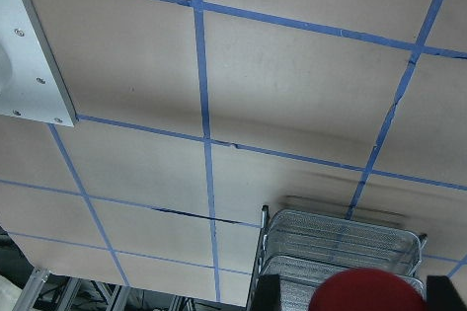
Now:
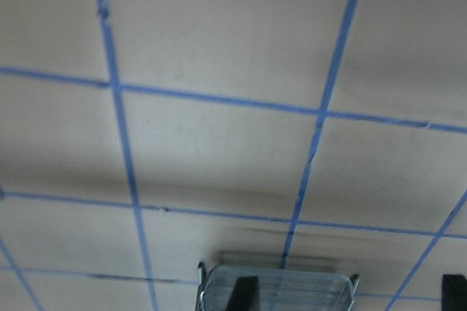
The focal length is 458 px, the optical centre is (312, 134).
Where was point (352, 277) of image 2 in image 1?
[421, 236]
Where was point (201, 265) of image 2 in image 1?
[265, 208]
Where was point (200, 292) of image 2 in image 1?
[263, 235]
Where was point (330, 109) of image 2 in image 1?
[427, 43]
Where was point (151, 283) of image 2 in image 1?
[213, 223]
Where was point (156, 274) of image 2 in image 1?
[219, 214]
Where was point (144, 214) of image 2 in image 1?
[214, 150]
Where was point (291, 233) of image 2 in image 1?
[363, 183]
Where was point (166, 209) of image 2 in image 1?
[236, 146]
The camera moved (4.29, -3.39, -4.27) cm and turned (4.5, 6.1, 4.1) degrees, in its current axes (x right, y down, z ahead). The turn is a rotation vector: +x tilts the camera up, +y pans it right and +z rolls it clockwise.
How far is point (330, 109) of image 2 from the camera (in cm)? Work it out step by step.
In image 1: (427, 43)
Lens distortion: small
Corrected for the turn = (427, 43) rotated by (-4.5, -6.1, -4.1) degrees = (370, 75)
Shift in x = 370 - 330 = 40 px
Pixels from centre = 370 - 312 = 58 px
Depth = (focal length × move right - pixels from centre × move ahead) / shift = (458 × 4.29 - 58 × (-4.27)) / 40 = (1964.82 - (-247.66)) / 40 = 2212.48 / 40 = 55.3 cm
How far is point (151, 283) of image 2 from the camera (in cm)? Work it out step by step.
In image 1: (213, 223)
Lens distortion: small
Corrected for the turn = (213, 223) rotated by (-4.5, -6.1, -4.1) degrees = (166, 273)
Shift in x = 166 - 151 = 15 px
Pixels from centre = 166 - 312 = -146 px
Depth = (focal length × move right - pixels from centre × move ahead) / shift = (458 × 4.29 - (-146) × (-4.27)) / 15 = (1964.82 - 623.42) / 15 = 1341.4 / 15 = 89.4 cm
